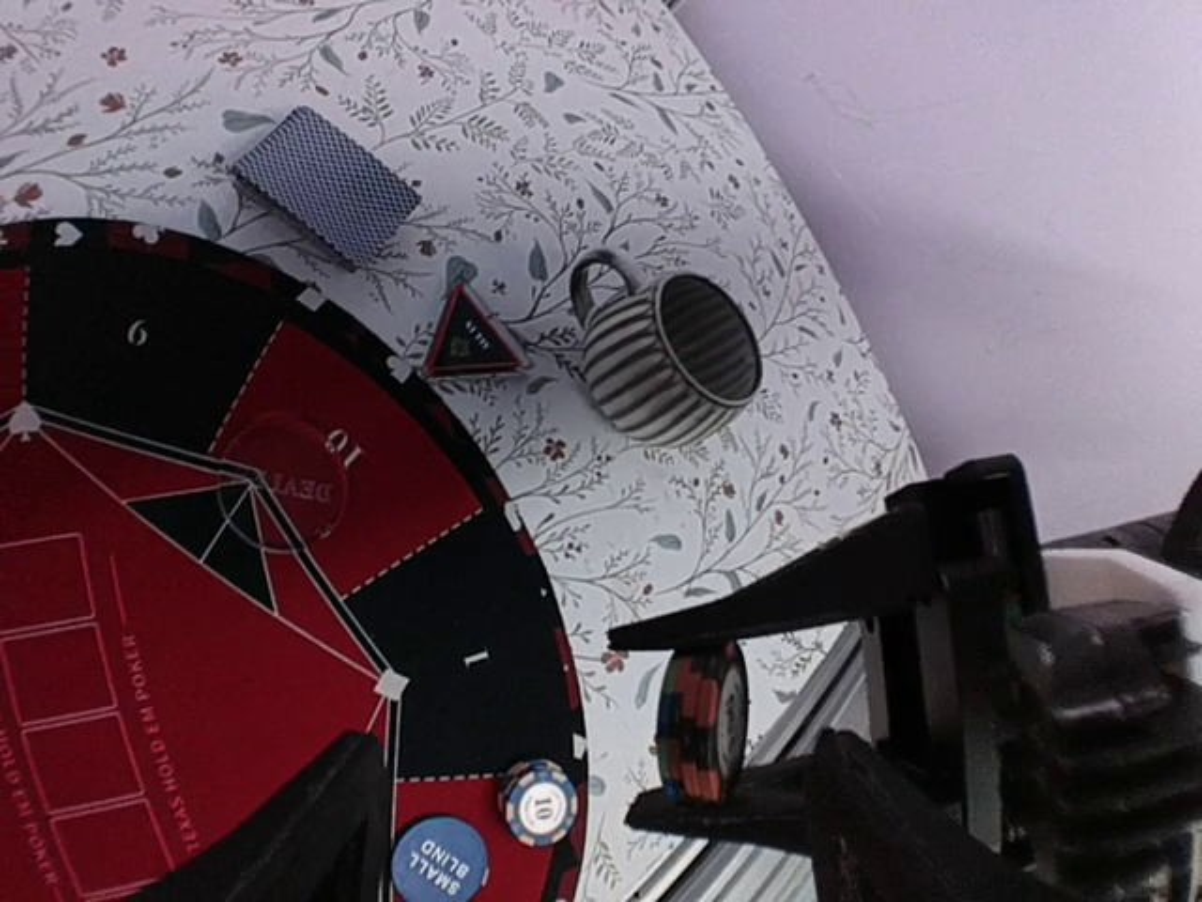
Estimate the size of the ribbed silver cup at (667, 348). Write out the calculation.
True size ≈ 9.2 cm
Opposite edges: (659, 280), (680, 444)
Size in pixels = √((680 − 659)² + (444 − 280)²) = 165 px
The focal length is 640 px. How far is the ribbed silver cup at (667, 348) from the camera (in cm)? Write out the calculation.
Depth = focal length × true size ÷ size in pixels = 640 × 9.2 ÷ 165 = 35.7 cm
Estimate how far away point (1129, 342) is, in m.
0.494
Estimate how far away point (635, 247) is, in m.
0.457
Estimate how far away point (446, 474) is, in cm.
31.4
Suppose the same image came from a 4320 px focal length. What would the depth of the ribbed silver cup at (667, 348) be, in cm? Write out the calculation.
Depth = focal length × true size ÷ size in pixels = 4320 × 9.2 ÷ 165 = 240.9 cm
